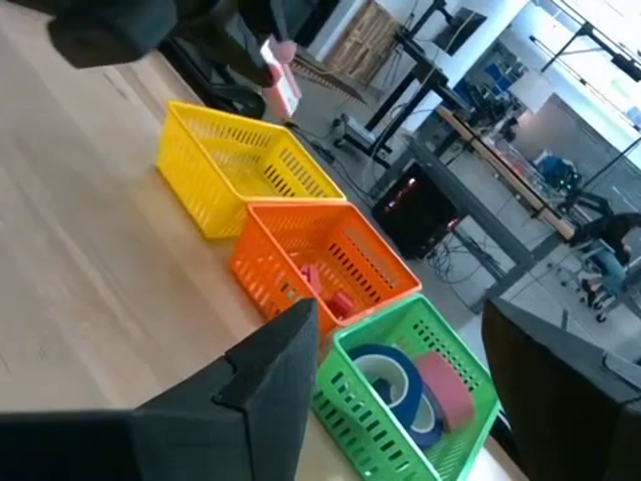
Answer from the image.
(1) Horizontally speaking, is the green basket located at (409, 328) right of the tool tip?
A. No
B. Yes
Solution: B
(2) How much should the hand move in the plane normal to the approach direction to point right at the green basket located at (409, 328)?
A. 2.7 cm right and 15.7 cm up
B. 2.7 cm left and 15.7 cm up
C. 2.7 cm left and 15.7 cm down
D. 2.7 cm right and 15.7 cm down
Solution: D
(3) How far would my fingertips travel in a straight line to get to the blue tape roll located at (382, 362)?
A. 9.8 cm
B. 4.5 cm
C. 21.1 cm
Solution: C
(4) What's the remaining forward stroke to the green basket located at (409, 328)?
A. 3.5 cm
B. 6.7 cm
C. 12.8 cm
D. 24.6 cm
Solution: D
